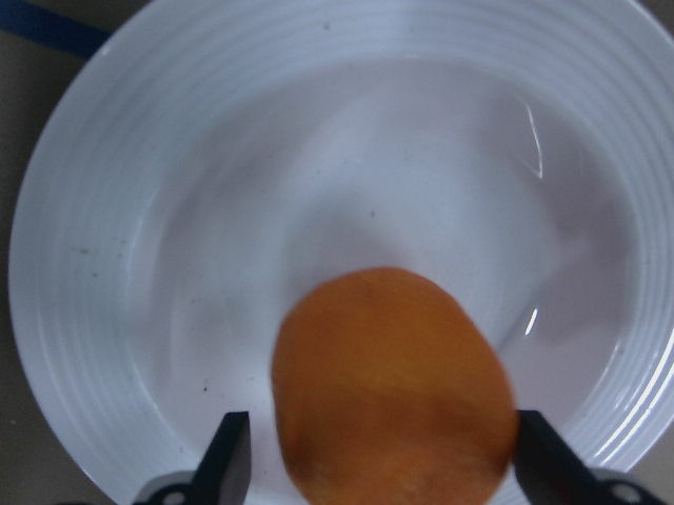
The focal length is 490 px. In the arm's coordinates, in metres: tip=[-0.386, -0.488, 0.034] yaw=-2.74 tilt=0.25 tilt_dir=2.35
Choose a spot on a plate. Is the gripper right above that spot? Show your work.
Plate: pixel (242, 153)
Spot straight below the gripper: (372, 409)
Gap right in the picture ≈ -0.037 m
Gap up in the picture ≈ 0.089 m
Picture right, in the arm's axes = (cos(yaw), sin(yaw)) = (cos(-2.74), sin(-2.74)) = (-0.920, -0.391)
Picture up, in the arm's axes = (-sin(yaw), cos(yaw)) = (0.391, -0.920)
Move = gap right × picture right + gap up × picture up = -0.037 × (-0.920, -0.391) + 0.089 × (0.391, -0.920) = (0.069, -0.067) m
Goal = tip + move = (-0.386, -0.488) + (0.069, -0.067) = (-0.317, -0.555) m
Length of the move = √(0.069² + (-0.067)²) = 0.096 m
Lined up (within 0.02 m)? 0.096 ≥ 0.02, so no
